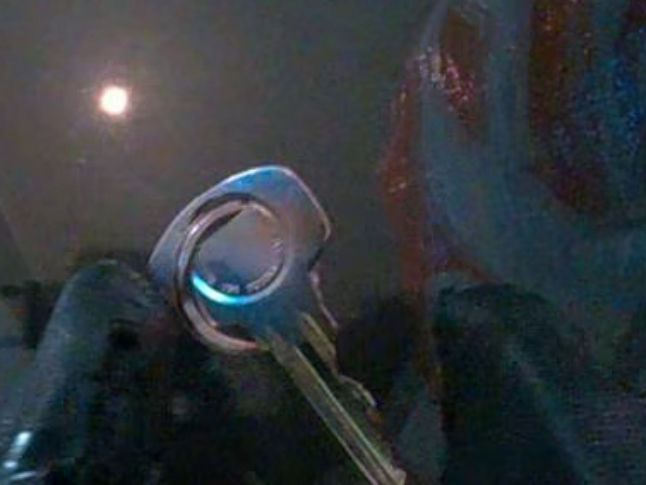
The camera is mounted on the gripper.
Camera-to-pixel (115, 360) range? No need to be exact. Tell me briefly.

7 cm, roughly.

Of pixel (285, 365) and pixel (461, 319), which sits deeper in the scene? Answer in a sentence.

That's pixel (285, 365).

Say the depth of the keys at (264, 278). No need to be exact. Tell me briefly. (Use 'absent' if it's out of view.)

Estimated at 11 cm.

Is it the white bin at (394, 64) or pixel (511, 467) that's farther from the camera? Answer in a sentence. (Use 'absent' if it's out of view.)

absent

